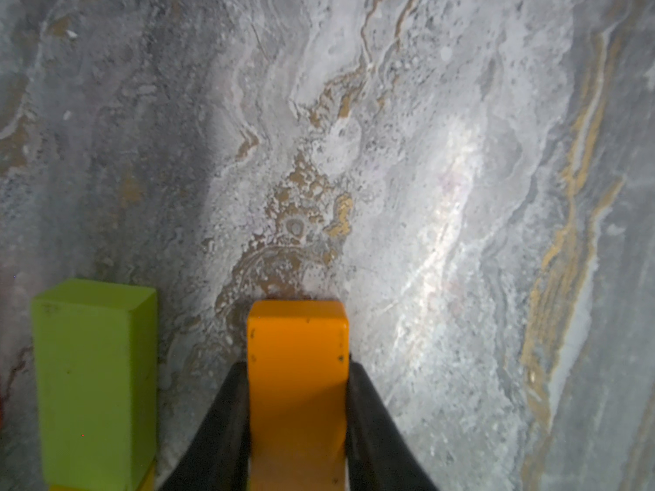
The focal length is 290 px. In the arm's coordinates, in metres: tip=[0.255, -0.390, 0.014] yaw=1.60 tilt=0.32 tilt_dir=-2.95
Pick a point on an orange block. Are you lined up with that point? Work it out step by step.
Orange block: pixel (296, 333)
Where the gripper would land: (301, 380)
Offset right in the image ≈ 0.000 m
Offset up in the image ≈ 0.022 m
Image right, in the arm's axes = (cos(yaw), sin(yaw)) = (cos(1.60), sin(1.60)) = (-0.029, 1.000)
Image up, in the arm's axes = (-sin(yaw), cos(yaw)) = (-1.000, -0.029)
Move = offset right * image right + offset up * image up = 0.000 * (-0.029, 1.000) + 0.022 * (-1.000, -0.029) = (-0.022, -0.001) m
Goal = tip + move = (0.255, -0.390) + (-0.022, -0.001) = (0.233, -0.391) m
Length of the move = sqrt((-0.022)^2 + (-0.001)^2) = 0.022 m
Lined up (within 0.02 m)? 0.022 >= 0.02, so no
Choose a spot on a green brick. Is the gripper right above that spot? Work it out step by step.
Green brick: pixel (93, 319)
Where the gripper would land: (301, 380)
Offset right in the image ≈ -0.056 m
Offset up in the image ≈ 0.026 m
Image right, in the arm's axes = (cos(yaw), sin(yaw)) = (cos(1.60), sin(1.60)) = (-0.029, 1.000)
Image up, in the arm's axes = (-sin(yaw), cos(yaw)) = (-1.000, -0.029)
Move = offset right * image right + offset up * image up = -0.056 * (-0.029, 1.000) + 0.026 * (-1.000, -0.029) = (-0.024, -0.057) m
Goal = tip + move = (0.255, -0.390) + (-0.024, -0.057) = (0.231, -0.447) m
Length of the move = sqrt((-0.024)^2 + (-0.057)^2) = 0.062 m
Lined up (within 0.02 m)? 0.062 >= 0.02, so no
